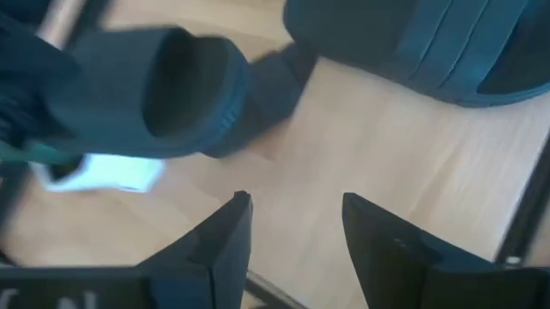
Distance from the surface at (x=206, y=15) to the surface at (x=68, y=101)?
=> 44.0 cm.
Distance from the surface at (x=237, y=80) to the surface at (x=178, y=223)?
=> 39.0 cm.
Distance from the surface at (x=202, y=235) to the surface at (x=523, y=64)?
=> 25.2 cm.
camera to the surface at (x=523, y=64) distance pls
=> 20.6 cm.
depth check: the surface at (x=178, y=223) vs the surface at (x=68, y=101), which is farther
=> The surface at (x=178, y=223).
